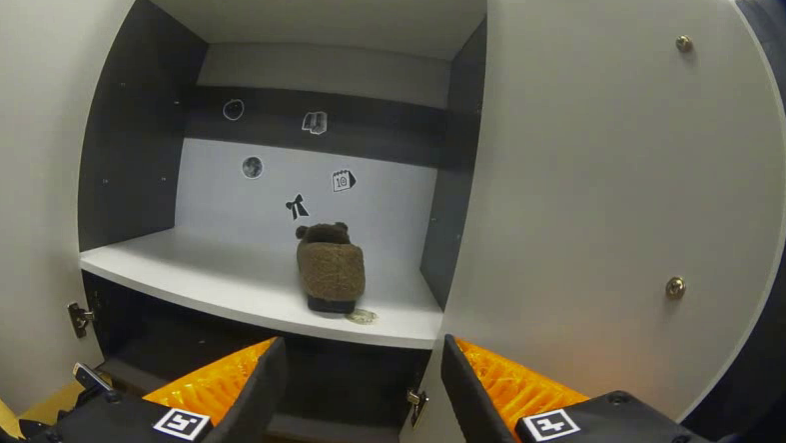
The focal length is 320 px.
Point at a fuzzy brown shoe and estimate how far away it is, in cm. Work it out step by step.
Position in the image: (332, 261)
Endpoints: (300, 272), (363, 265)
Apparent size = √((363 - 300)² + (272 - 265)²) = 63 px
Real size ≈ 7.0 cm
Depth = focal length · real size / apparent size = 320 · 7.0 / 63 = 35.6 cm
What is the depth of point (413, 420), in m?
0.28
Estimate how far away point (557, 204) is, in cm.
14.8
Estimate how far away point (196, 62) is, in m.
0.51
